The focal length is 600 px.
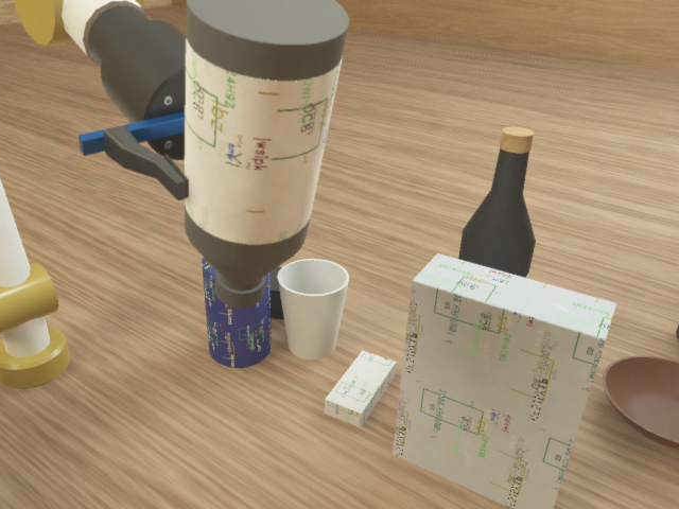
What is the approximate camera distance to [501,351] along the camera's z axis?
0.503 meters

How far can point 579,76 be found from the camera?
2242 mm

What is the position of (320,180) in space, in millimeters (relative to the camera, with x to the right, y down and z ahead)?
(-40, -156, 1269)

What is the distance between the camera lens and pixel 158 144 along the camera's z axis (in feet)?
1.087

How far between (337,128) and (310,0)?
1.354m

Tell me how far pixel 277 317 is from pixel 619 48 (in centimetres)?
226.0

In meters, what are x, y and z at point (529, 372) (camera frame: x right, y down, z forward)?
(0.155, 0.097, 0.498)

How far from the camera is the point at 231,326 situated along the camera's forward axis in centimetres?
69.0

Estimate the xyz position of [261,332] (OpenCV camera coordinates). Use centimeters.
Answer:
(-9.3, 9.3, 71.3)

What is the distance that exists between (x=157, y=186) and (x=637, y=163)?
1086mm

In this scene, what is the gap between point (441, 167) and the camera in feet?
4.482

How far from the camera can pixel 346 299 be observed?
87.1 centimetres

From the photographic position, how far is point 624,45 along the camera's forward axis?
8.110ft

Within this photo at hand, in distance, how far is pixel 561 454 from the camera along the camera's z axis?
1.692ft

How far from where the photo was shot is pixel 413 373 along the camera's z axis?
1.840 ft

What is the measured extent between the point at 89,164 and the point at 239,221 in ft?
3.792

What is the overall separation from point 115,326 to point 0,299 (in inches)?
7.22
